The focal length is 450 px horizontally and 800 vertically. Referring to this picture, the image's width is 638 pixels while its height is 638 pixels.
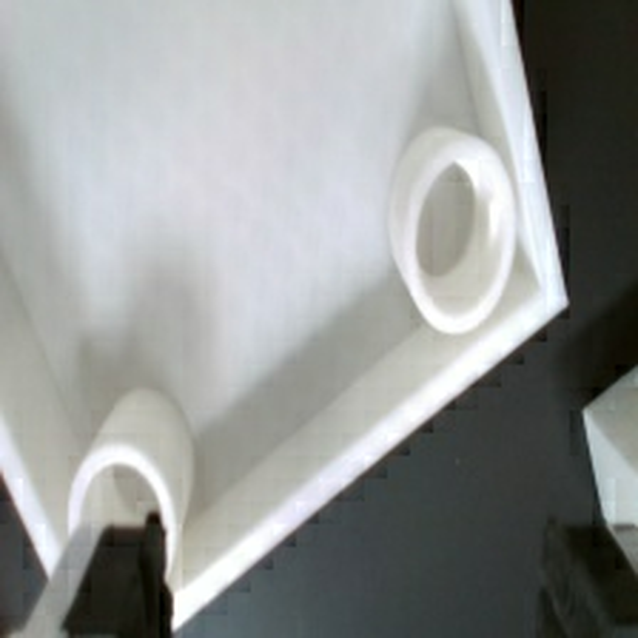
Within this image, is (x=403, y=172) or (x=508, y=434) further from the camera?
(x=508, y=434)

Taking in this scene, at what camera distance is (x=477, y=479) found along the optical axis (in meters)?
0.179

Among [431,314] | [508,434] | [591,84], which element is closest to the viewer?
[431,314]

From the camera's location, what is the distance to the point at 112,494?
0.158 metres

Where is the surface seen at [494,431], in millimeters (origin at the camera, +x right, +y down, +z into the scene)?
(67, 26, 176)

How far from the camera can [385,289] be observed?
159mm

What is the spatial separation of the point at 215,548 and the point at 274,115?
0.082 m

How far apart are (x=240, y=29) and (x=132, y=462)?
8.3 cm

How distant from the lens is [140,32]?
5.57 inches

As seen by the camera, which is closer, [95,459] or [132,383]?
[95,459]

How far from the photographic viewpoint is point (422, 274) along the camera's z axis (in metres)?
0.144

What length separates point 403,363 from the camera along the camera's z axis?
0.152m

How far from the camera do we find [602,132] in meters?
0.160

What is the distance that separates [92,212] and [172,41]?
0.136ft

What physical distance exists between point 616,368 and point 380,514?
97 millimetres

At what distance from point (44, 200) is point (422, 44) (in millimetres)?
127

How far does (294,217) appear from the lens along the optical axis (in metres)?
0.154

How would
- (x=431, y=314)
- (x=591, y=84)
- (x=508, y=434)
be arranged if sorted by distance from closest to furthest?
(x=431, y=314) < (x=591, y=84) < (x=508, y=434)

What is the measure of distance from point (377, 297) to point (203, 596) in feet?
0.262

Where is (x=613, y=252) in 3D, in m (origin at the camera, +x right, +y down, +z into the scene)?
(0.108, -0.013, 0.167)

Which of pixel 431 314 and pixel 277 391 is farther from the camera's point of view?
pixel 277 391

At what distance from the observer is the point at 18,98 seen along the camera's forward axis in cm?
14.2

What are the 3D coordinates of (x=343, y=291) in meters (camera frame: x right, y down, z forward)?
(0.007, -0.004, 0.159)
